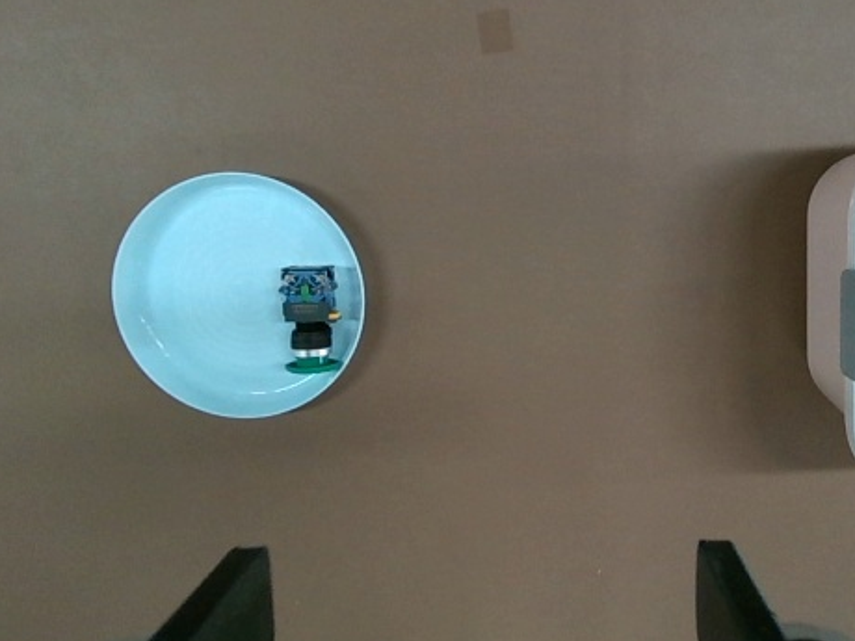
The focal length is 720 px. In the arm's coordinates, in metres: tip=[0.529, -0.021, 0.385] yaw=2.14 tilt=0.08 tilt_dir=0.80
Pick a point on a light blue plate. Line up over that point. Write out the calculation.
Light blue plate: pixel (203, 255)
Spot straight below the gripper: (510, 279)
Gap right in the picture ~ -0.228 m
Gap up in the picture ~ 0.025 m
Picture right, in the arm's axes = (cos(yaw), sin(yaw)) = (cos(2.14), sin(2.14)) = (-0.539, 0.842)
Picture up, in the arm's axes = (-sin(yaw), cos(yaw)) = (-0.842, -0.539)
Move = gap right * picture right + gap up * picture up = -0.228 * (-0.539, 0.842) + 0.025 * (-0.842, -0.539) = (0.102, -0.205) m
New position = tip + move = (0.529, -0.021) + (0.102, -0.205) = (0.631, -0.226) m
Distance to move = sqrt(0.102**2 + (-0.205)**2) = 0.229 m
Lined up before moving (within 0.02 m)? 0.229 >= 0.02, so no
